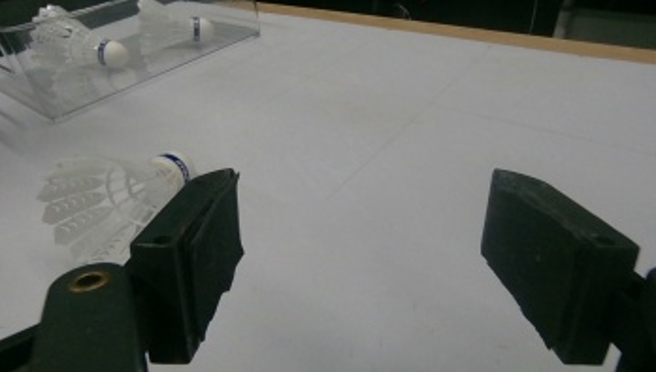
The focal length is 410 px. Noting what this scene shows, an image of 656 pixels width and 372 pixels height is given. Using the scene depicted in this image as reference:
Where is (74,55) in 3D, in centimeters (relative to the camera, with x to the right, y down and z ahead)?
(-20.8, -10.7, 33.4)

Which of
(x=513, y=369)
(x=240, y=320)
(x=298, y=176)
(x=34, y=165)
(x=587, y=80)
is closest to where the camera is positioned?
(x=513, y=369)

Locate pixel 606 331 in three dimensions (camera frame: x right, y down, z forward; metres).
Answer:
(0.048, 0.025, 0.070)

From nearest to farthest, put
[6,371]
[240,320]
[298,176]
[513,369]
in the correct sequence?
[6,371]
[513,369]
[240,320]
[298,176]

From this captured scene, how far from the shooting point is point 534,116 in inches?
11.38

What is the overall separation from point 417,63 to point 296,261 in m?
0.25

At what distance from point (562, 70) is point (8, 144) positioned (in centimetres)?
45.3

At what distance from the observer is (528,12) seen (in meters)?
1.30

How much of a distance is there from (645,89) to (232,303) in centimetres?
33.2

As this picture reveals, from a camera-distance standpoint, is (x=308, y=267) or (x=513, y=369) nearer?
(x=513, y=369)

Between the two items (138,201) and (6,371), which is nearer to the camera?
(6,371)

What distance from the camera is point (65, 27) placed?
0.32 metres

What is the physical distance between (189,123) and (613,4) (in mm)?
1337

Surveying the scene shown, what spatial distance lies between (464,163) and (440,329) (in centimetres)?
12.0

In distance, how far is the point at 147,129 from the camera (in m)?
0.32

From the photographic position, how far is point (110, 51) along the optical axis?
1.162 ft

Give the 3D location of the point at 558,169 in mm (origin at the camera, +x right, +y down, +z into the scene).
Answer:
(135, -10, 239)

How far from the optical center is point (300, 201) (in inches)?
9.31

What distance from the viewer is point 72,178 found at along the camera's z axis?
200 mm

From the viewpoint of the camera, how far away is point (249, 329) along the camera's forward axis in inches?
6.76

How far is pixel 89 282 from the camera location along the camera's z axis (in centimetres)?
7.1

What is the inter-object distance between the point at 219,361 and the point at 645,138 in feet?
0.91

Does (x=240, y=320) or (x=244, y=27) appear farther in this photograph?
(x=244, y=27)
